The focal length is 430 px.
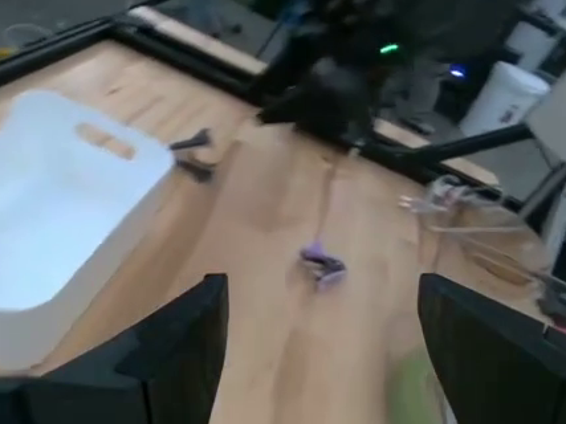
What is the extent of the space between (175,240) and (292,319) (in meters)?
0.133

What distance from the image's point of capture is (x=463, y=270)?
0.552 m

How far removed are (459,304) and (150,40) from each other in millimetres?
716

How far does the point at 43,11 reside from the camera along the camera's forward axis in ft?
8.631

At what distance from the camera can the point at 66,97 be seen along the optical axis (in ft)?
1.695

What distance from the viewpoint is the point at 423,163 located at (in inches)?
27.48

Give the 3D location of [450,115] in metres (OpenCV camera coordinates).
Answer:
(1.408, -0.809, 3.605)

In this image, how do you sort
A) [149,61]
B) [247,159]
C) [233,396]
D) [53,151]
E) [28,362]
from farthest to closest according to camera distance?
[149,61]
[247,159]
[53,151]
[233,396]
[28,362]

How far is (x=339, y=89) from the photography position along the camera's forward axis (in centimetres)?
34.7

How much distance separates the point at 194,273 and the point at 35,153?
17.7cm

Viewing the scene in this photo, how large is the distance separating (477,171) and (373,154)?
0.243 meters

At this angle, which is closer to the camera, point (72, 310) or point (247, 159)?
point (72, 310)

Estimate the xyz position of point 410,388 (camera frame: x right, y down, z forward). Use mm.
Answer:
(106, 147, 351)

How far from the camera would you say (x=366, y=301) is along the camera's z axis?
44.4 cm

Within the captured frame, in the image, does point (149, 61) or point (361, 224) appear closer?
point (361, 224)

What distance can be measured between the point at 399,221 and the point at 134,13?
0.555 metres

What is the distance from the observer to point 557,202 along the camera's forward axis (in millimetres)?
629

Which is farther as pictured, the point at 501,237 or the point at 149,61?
the point at 149,61

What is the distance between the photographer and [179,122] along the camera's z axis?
56.8cm

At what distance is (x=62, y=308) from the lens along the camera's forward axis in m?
0.267

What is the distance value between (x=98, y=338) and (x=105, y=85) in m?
0.375

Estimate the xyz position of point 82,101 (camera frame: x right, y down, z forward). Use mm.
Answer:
(-241, -133, 521)

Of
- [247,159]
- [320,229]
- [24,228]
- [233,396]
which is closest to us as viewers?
[233,396]
